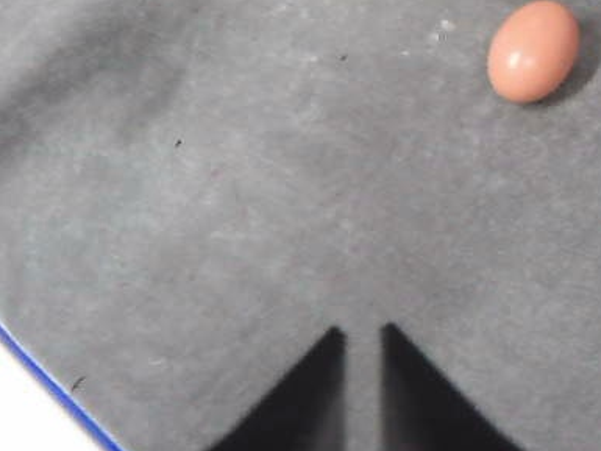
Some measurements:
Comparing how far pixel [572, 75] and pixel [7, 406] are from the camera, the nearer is pixel [572, 75].
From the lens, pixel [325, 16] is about four hundred sixty-seven millimetres away.
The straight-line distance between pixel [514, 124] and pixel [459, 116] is thirty-two millimetres.
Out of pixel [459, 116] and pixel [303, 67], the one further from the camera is pixel [303, 67].
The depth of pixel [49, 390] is four hundred sixteen millimetres.
